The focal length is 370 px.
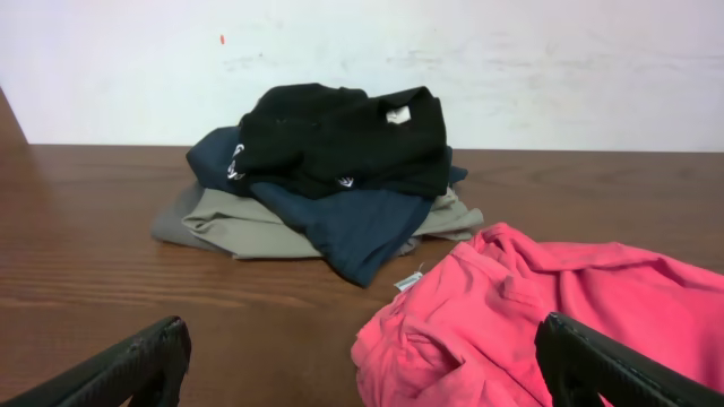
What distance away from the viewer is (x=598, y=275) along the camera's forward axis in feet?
1.085

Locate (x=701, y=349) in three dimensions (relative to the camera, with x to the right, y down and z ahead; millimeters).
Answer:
(256, 111, 277)

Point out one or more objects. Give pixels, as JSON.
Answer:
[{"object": "shirt", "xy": [543, 311]}]

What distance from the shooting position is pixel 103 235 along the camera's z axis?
1.330ft

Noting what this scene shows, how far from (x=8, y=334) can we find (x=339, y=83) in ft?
1.532

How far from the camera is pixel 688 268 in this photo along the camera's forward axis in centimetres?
33.9

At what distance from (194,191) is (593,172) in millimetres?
574

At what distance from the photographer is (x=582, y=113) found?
1.922 ft

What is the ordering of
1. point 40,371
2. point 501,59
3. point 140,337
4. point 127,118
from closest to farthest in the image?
point 140,337, point 40,371, point 501,59, point 127,118

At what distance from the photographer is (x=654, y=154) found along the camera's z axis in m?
0.621

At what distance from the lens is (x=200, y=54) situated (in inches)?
21.38

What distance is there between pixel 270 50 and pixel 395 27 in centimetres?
18.4

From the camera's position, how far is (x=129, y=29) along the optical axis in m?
0.526

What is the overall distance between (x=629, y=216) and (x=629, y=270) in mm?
148

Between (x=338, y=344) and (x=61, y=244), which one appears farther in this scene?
(x=61, y=244)

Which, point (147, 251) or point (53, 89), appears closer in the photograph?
point (147, 251)

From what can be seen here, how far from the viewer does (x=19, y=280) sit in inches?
13.53

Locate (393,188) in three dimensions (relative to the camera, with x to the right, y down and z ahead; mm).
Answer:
(28, -16, 358)
